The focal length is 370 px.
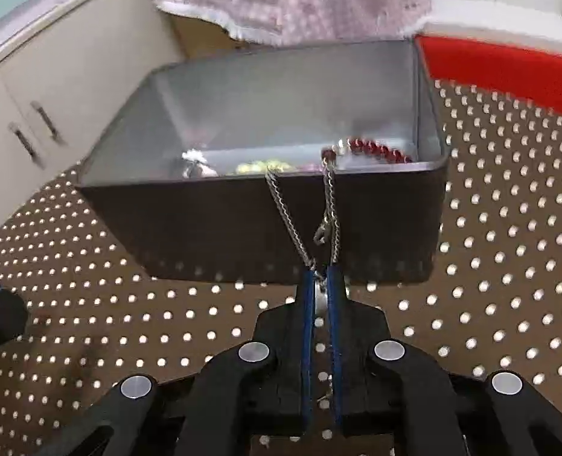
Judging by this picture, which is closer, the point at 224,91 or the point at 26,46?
the point at 224,91

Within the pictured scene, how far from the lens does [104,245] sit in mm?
211

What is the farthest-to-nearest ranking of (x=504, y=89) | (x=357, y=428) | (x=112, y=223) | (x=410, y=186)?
(x=504, y=89) → (x=112, y=223) → (x=410, y=186) → (x=357, y=428)

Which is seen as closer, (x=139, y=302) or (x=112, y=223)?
(x=112, y=223)

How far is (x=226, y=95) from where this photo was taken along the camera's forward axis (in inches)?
7.75

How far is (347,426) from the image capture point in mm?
67

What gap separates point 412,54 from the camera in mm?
152

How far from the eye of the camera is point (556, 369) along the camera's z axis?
11.1 centimetres

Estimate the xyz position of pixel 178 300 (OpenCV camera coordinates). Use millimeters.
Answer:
(-50, 36, 176)

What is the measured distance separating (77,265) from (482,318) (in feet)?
0.72

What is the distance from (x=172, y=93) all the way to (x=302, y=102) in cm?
7.5

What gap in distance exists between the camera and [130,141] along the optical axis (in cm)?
17.1

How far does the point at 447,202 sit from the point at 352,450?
12.5 centimetres

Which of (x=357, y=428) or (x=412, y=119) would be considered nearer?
(x=357, y=428)

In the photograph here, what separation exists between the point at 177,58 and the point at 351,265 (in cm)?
101.4

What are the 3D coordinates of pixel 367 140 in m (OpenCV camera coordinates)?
(0.048, -0.048, 0.199)

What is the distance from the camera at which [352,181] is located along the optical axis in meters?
0.11

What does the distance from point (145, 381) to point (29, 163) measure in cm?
80.5

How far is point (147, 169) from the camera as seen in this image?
18.7cm

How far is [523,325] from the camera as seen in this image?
0.419 feet

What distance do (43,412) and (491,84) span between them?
50.19 inches

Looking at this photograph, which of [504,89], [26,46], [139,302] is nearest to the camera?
[139,302]

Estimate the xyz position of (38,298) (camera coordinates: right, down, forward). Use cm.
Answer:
(-15.3, 4.8, 19.7)
